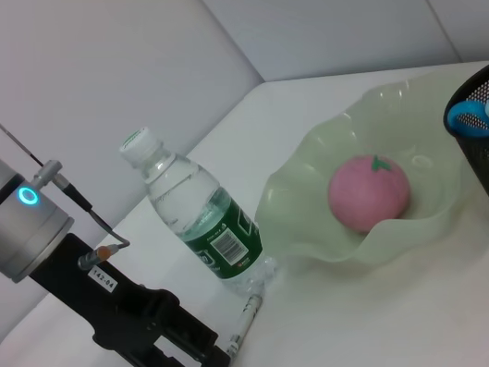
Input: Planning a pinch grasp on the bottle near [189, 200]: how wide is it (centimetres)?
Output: 5.6 cm
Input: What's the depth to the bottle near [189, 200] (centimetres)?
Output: 46.8 cm
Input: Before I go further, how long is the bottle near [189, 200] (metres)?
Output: 0.176 m
